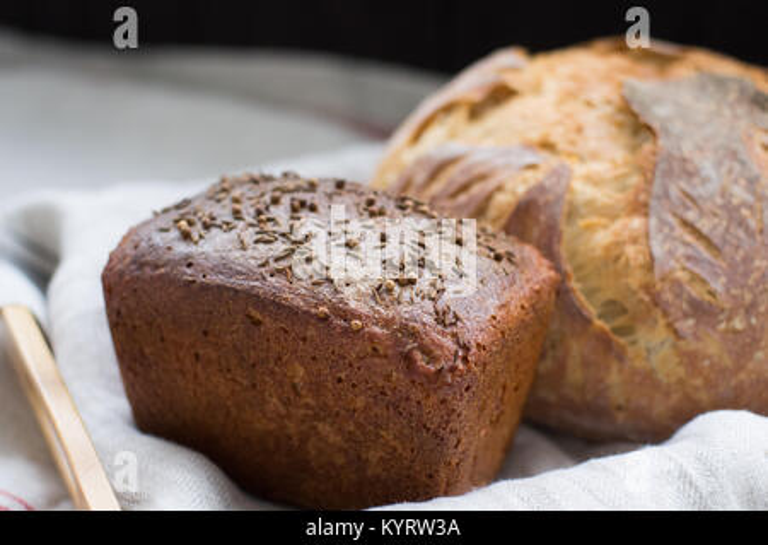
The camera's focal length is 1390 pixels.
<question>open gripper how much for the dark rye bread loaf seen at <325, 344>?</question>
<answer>That'd be about 4.7 inches.</answer>
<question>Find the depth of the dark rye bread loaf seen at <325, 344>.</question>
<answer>19.5 inches.</answer>
